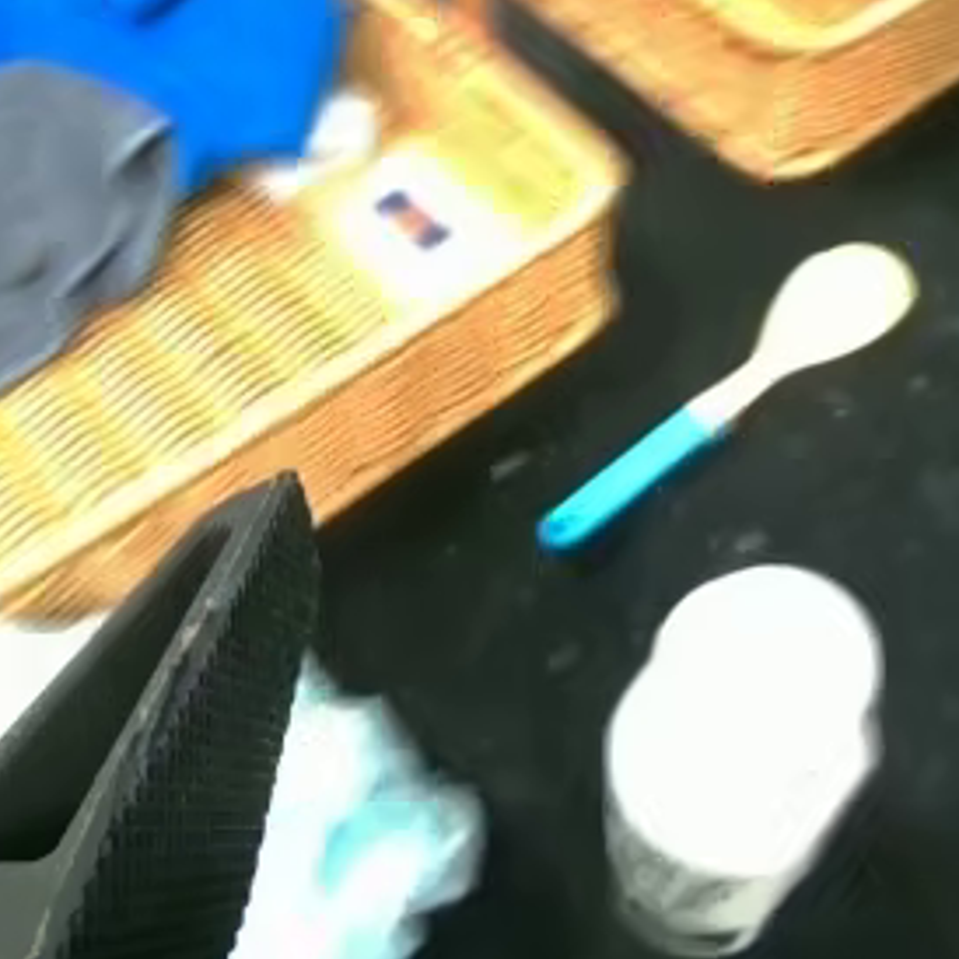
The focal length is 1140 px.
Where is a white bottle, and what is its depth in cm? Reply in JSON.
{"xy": [740, 757], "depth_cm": 21.6}
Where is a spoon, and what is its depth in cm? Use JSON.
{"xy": [733, 397], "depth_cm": 42.2}
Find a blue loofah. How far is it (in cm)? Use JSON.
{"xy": [295, 922], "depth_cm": 25.9}
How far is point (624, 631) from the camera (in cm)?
37.8
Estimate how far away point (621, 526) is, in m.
0.40
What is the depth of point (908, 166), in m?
0.49
